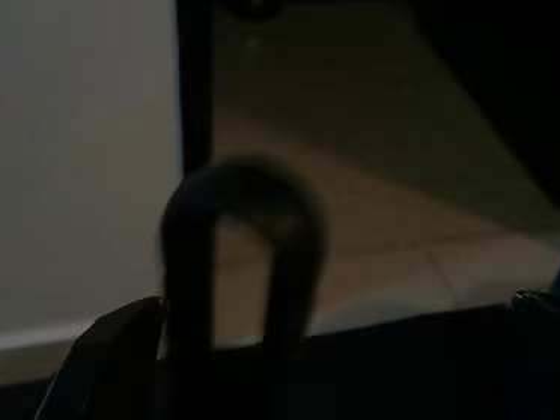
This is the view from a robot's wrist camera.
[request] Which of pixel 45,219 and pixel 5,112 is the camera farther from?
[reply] Pixel 45,219 sits farther back.
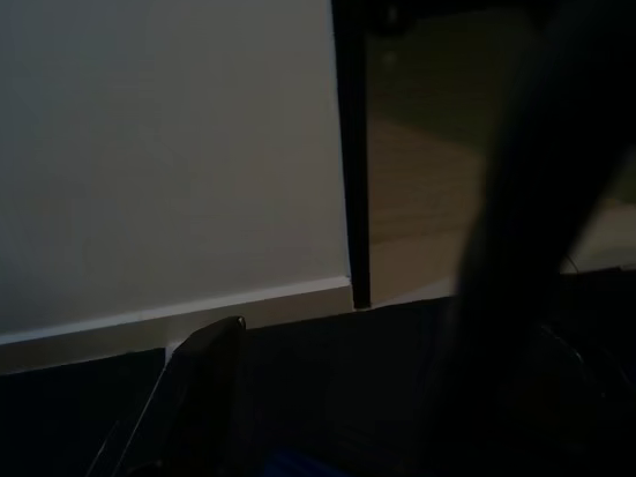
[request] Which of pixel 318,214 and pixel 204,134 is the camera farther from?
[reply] Pixel 318,214 sits farther back.
